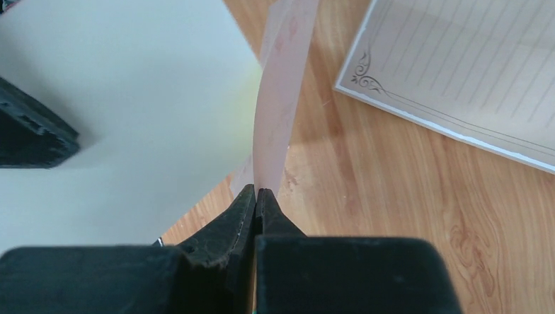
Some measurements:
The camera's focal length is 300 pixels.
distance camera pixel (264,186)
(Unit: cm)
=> 14.0 centimetres, roughly.
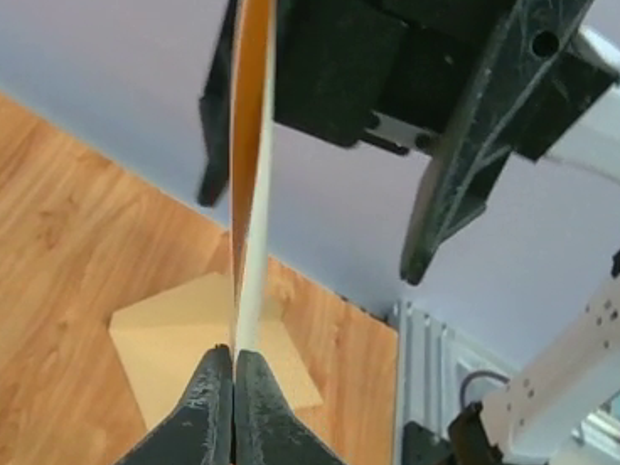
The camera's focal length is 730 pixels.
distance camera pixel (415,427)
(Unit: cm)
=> 83.2 centimetres, roughly.
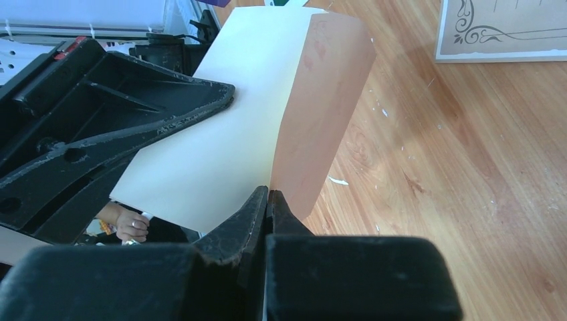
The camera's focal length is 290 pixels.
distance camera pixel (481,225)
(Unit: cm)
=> 22.7 centimetres, roughly.
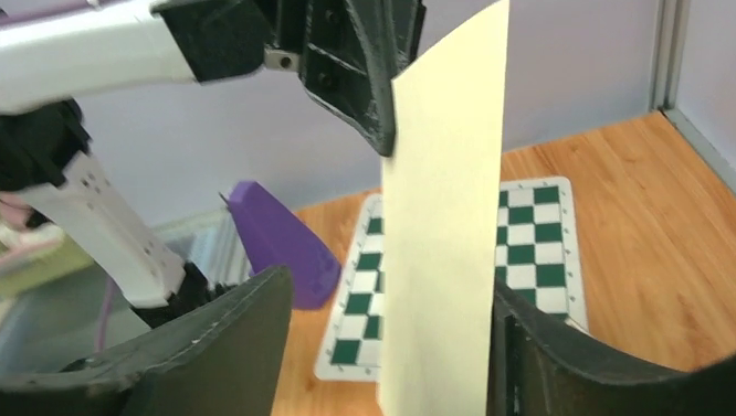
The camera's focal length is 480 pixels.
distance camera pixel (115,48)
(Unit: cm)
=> 34.4 centimetres, roughly.
